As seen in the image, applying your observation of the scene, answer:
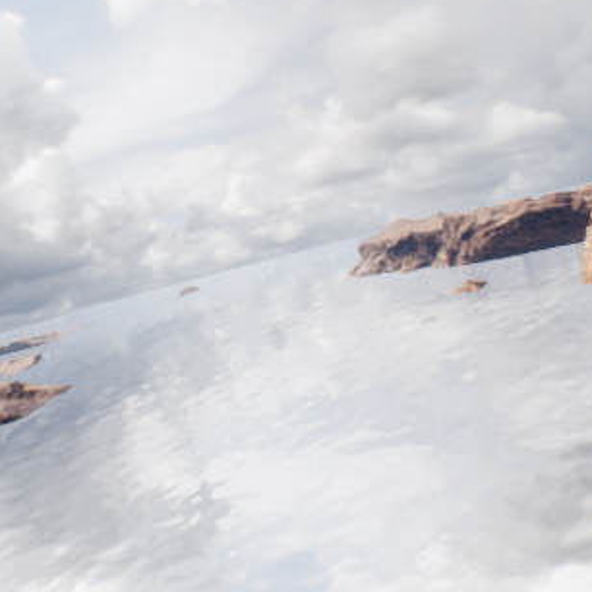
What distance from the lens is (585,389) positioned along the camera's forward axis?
77.8m

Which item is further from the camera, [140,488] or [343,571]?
[140,488]

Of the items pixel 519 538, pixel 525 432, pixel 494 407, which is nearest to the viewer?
pixel 519 538

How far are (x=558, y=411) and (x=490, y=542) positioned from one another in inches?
1019

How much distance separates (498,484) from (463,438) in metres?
11.5

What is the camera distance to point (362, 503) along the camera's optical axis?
63.0m

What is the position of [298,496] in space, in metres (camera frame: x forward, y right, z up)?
(67.55, -0.56, -19.41)

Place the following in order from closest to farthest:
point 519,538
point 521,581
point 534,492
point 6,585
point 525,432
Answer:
1. point 521,581
2. point 519,538
3. point 534,492
4. point 6,585
5. point 525,432

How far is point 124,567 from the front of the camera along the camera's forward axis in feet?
200

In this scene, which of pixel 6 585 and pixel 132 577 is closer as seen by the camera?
pixel 132 577

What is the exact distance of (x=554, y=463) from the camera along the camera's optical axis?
6243 cm

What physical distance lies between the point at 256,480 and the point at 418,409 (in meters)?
23.2

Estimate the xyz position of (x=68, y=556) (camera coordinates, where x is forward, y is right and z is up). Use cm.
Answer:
(6585, -2386, -2584)

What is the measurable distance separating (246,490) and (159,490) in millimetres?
12558

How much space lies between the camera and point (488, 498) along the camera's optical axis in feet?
193

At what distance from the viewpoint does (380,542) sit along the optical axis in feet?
183

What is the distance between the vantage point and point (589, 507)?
5430cm

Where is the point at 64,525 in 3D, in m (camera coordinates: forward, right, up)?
(73.76, -27.36, -25.70)

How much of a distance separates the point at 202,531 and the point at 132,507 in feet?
44.4

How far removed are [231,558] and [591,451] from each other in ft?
110

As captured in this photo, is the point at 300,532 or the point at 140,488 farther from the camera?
the point at 140,488

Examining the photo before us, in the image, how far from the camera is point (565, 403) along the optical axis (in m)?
75.3

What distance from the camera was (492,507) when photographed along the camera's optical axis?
57290 millimetres
